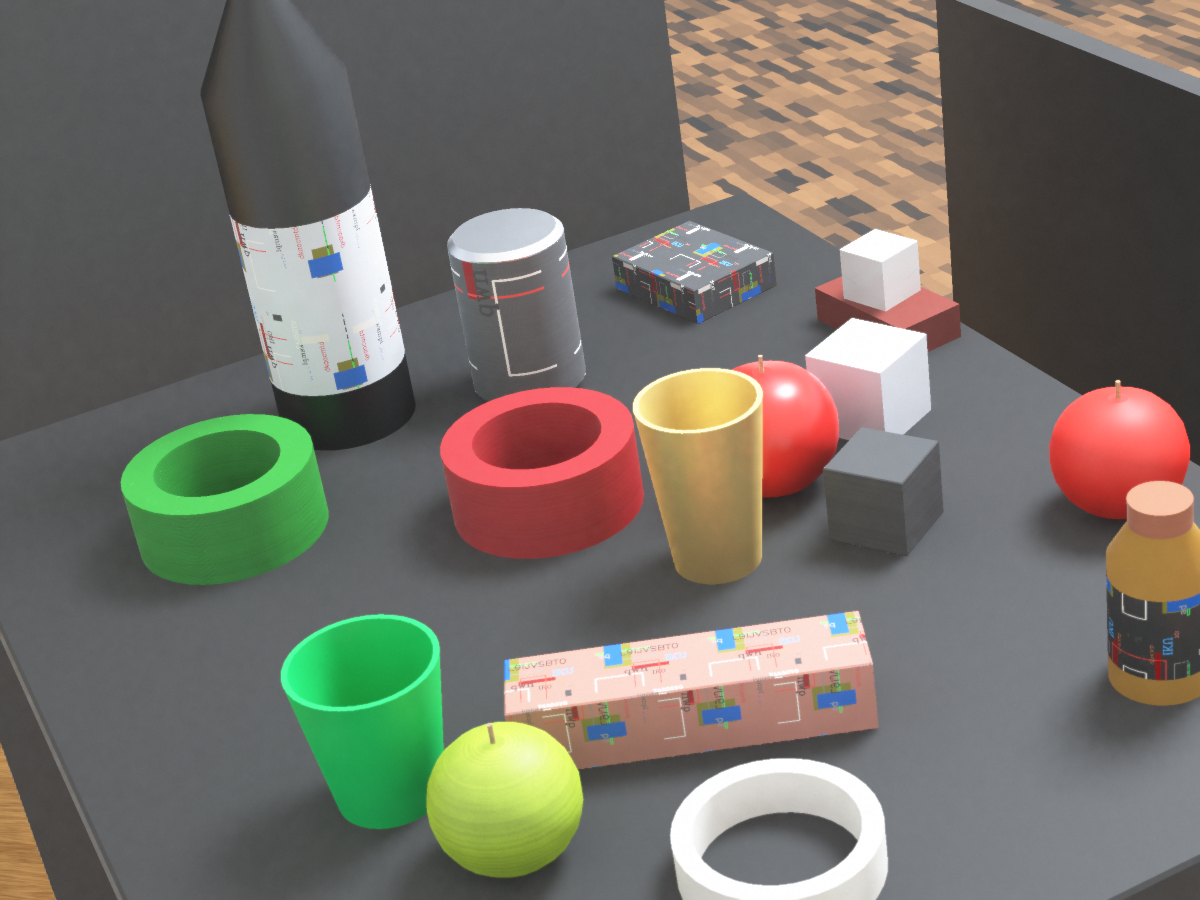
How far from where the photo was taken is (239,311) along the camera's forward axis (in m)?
1.58

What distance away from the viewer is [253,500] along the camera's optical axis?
47.11 inches

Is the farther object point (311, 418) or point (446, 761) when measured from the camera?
point (311, 418)

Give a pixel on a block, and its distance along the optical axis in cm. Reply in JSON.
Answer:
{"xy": [874, 376], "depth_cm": 122.1}

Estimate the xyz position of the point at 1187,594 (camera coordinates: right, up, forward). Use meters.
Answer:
(0.272, -0.067, 0.974)

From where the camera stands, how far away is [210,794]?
1047 millimetres

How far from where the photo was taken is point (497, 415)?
4.081 feet

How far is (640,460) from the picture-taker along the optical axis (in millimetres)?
1271

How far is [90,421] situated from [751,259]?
46.0cm

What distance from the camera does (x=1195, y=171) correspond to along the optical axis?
1400 millimetres

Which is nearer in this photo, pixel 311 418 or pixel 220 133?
pixel 220 133

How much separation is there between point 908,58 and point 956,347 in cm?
314.5

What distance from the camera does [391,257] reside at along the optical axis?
5.325 ft

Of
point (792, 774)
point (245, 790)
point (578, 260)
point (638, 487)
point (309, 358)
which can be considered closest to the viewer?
point (792, 774)

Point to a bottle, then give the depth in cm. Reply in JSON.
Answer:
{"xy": [1155, 597], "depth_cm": 97.5}

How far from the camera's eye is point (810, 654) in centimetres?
101.3

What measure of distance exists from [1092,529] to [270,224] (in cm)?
51.1

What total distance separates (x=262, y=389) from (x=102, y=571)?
0.22 meters

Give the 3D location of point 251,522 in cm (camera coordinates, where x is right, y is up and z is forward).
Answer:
(-19.9, -4.1, 120.2)
